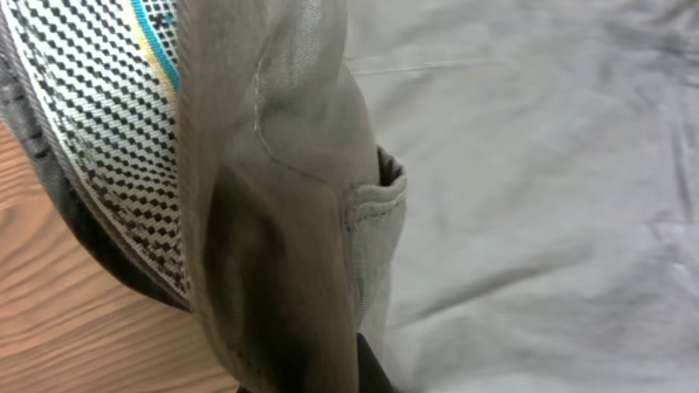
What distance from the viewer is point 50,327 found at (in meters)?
0.242

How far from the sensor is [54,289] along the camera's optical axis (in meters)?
0.243

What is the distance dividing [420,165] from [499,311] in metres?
0.103

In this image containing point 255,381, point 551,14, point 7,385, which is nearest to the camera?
point 255,381

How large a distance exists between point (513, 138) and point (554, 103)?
0.035 meters

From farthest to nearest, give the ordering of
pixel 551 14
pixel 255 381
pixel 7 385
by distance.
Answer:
pixel 551 14, pixel 7 385, pixel 255 381

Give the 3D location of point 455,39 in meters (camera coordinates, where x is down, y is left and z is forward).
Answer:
(-0.097, -0.065, 0.277)

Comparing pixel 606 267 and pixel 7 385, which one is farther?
pixel 606 267

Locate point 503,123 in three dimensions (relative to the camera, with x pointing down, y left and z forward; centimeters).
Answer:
(-4.5, -9.5, 28.1)

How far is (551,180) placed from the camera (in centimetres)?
28.5

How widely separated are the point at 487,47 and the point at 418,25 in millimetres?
45

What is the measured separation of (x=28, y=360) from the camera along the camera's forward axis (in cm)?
24.0

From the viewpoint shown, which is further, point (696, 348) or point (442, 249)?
point (696, 348)

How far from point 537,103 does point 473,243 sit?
0.096 m

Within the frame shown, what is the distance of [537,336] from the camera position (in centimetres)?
28.2

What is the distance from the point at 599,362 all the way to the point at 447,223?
0.132 m

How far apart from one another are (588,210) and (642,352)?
9.8cm

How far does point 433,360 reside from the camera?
27.1 cm

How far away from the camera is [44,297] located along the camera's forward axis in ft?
0.794

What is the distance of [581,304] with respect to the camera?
28.7cm

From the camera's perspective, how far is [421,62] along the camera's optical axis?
27.4 centimetres

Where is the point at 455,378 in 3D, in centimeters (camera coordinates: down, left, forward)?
(11.0, -6.4, 27.3)
